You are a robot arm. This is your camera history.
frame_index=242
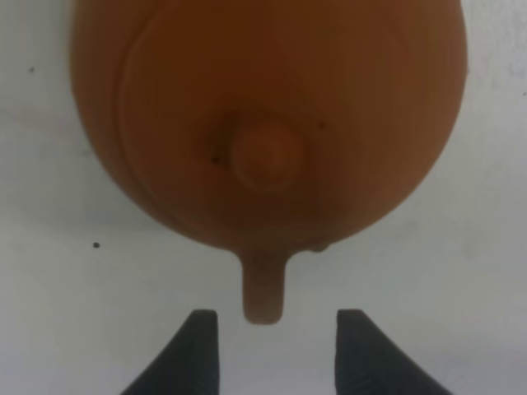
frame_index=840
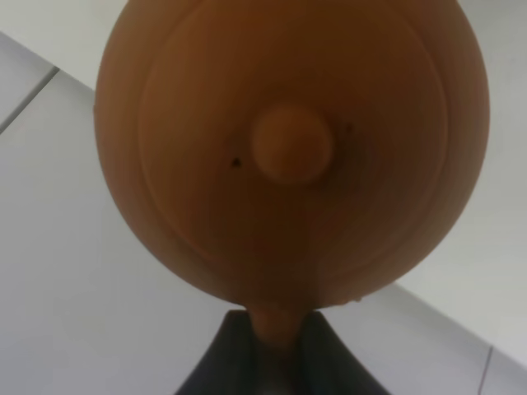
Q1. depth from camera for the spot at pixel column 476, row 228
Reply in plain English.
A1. I'd say 28.5 cm.

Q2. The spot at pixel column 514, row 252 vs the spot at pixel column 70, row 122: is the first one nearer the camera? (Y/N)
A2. Y

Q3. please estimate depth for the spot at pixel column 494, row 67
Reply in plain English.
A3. 20.7 cm from the camera.

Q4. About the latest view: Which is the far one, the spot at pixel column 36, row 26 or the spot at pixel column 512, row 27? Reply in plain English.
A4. That would be the spot at pixel column 36, row 26.

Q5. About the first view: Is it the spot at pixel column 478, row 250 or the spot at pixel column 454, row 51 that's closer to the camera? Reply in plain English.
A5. The nearer one is the spot at pixel column 454, row 51.

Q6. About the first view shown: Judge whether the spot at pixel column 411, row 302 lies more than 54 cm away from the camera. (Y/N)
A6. N

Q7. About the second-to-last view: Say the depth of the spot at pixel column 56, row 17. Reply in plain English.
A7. I'd say 15.5 cm.

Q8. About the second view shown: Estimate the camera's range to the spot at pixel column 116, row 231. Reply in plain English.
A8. Close to 38.3 cm.

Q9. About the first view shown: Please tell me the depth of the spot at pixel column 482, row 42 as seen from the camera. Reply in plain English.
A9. 15.9 cm, roughly.

